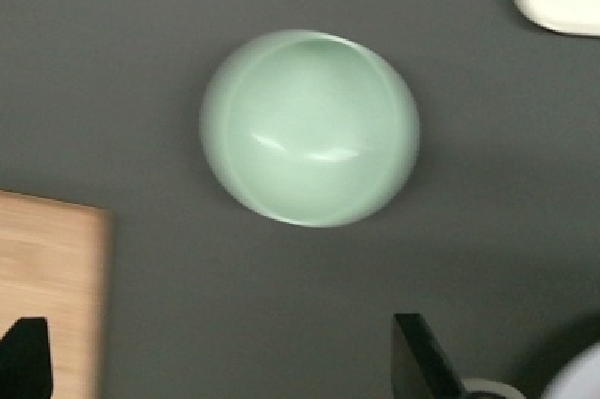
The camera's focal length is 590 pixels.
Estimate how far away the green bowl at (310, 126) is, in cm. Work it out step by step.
Physical size ≈ 13.2 cm
Edge pixels: (286, 220), (332, 37)
Apparent size = √((332 - 286)² + (220 - 37)²) = 189 px
Depth = focal length × physical size / apparent size = 590 × 13.2 / 189 = 41.2 cm
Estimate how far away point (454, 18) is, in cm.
42.4
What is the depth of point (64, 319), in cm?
49.7
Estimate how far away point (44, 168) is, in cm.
48.5
